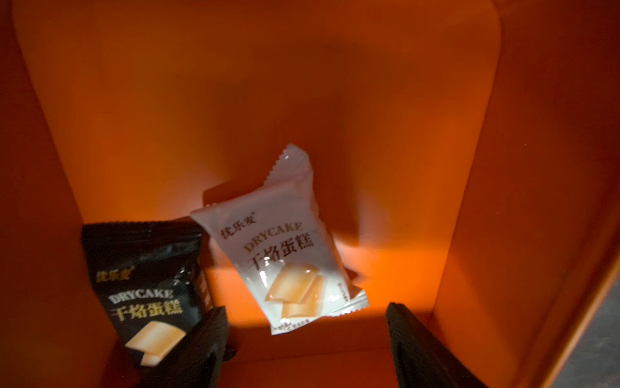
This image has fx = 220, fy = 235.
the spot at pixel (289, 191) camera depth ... 8.9cm
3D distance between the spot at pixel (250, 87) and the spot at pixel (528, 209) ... 11.7cm
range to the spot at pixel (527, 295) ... 8.4cm
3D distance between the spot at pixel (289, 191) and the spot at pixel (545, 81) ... 9.9cm
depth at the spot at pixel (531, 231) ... 8.2cm
